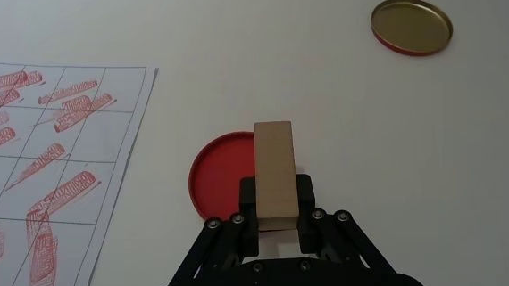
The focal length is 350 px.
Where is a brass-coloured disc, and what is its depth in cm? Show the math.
Location: (410, 26)
Opposite edges: (371, 17), (452, 37)
Apparent size = sqrt((452 - 371)^2 + (37 - 17)^2) = 83 px
Real size: about 6.8 cm
Depth = focal length * real size / apparent size = 350 * 6.8 / 83 = 28.7 cm
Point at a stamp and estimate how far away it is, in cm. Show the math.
Location: (275, 171)
Opposite edges: (271, 122), (279, 229)
Apparent size = sqrt((279 - 271)^2 + (229 - 122)^2) = 107 px
Real size: about 5.0 cm
Depth = focal length * real size / apparent size = 350 * 5.0 / 107 = 16.4 cm
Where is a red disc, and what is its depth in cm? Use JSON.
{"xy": [218, 181], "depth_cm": 21.9}
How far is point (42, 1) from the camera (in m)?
0.320
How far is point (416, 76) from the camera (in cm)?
27.4
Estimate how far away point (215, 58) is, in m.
0.285
